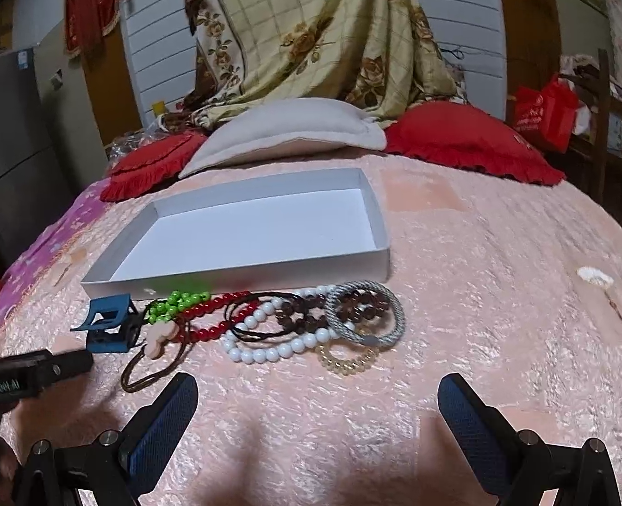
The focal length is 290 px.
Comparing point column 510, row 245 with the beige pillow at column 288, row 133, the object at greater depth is the beige pillow at column 288, row 133.
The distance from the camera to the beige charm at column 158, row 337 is 20.1 cm.
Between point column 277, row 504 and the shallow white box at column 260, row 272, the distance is 17.0 cm.
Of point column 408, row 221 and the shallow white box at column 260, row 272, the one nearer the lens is the shallow white box at column 260, row 272.
